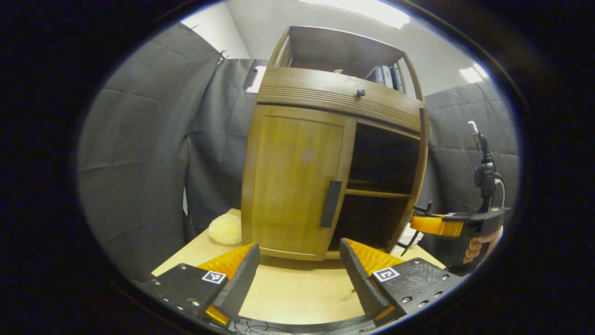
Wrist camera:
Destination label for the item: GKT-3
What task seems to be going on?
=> Probably opening or closing a cabinet.
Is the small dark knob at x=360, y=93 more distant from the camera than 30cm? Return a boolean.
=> True
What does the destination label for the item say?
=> The destination label says GKT-3.
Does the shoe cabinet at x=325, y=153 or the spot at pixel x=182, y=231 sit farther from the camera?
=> The spot at pixel x=182, y=231
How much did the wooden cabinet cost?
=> Can't tell from the photo.
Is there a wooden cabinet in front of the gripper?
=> Yes, a wooden cabinet stands in front of the gripper.
